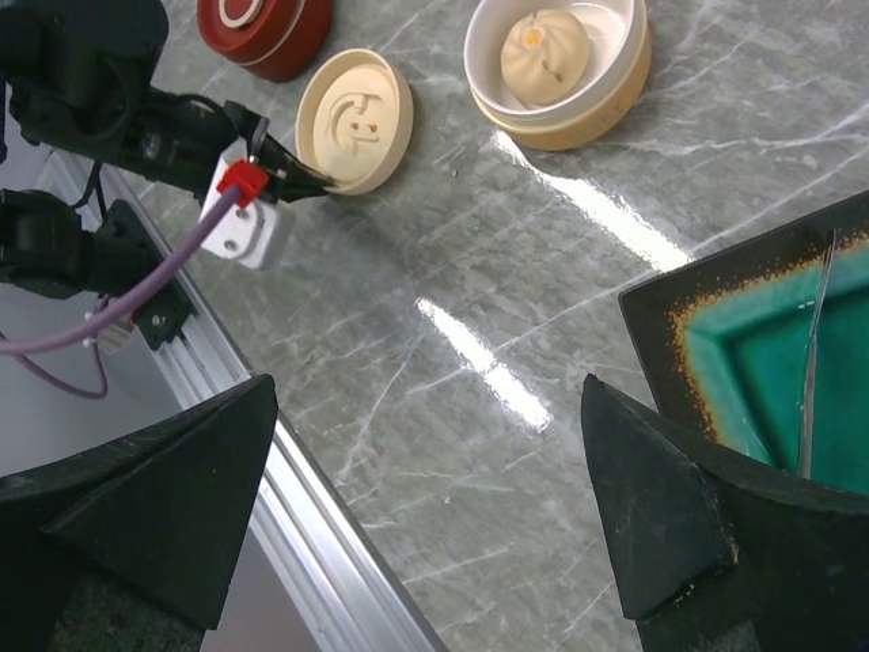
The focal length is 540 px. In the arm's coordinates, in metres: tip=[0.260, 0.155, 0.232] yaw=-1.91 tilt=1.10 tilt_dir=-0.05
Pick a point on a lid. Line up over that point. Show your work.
Lid: pixel (355, 122)
Where the gripper would land: (608, 398)
Offset right in the picture ~ -0.202 m
Offset up in the picture ~ 0.235 m
Picture right, in the arm's axes = (cos(yaw), sin(yaw)) = (cos(-1.91), sin(-1.91)) = (-0.333, -0.943)
Picture up, in the arm's axes = (-sin(yaw), cos(yaw)) = (0.943, -0.333)
Move = offset right * picture right + offset up * picture up = -0.202 * (-0.333, -0.943) + 0.235 * (0.943, -0.333) = (0.289, 0.112) m
Target = tip + move = (0.260, 0.155) + (0.289, 0.112) = (0.549, 0.267) m
Length of the move = sqrt(0.289**2 + 0.112**2) = 0.310 m
Lined up already (within 0.02 m)? 0.310 >= 0.02, so no
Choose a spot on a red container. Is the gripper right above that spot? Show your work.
Red container: pixel (273, 37)
Where the gripper would land: (608, 398)
Offset right in the picture ~ -0.258 m
Offset up in the picture ~ 0.310 m
Picture right, in the arm's axes = (cos(yaw), sin(yaw)) = (cos(-1.91), sin(-1.91)) = (-0.333, -0.943)
Picture up, in the arm's axes = (-sin(yaw), cos(yaw)) = (0.943, -0.333)
Move = offset right * picture right + offset up * picture up = -0.258 * (-0.333, -0.943) + 0.310 * (0.943, -0.333) = (0.378, 0.140) m
Target = tip + move = (0.260, 0.155) + (0.378, 0.140) = (0.638, 0.295) m
Length of the move = sqrt(0.378**2 + 0.140**2) = 0.403 m
Lined up (within 0.02 m)? 0.403 >= 0.02, so no
